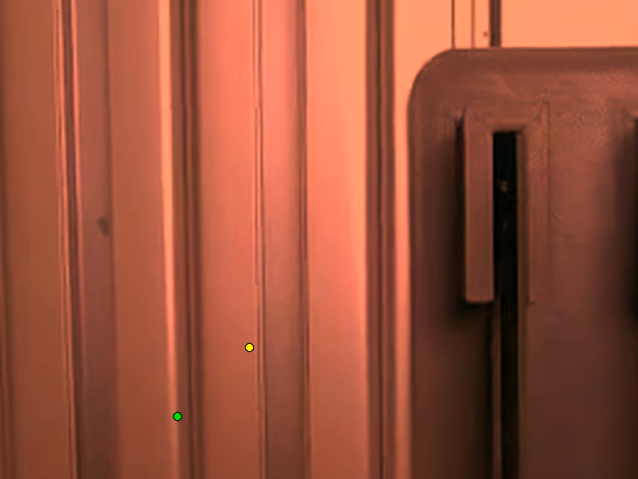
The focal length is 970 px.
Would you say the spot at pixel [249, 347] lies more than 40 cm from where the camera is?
no
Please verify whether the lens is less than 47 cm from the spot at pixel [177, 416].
yes
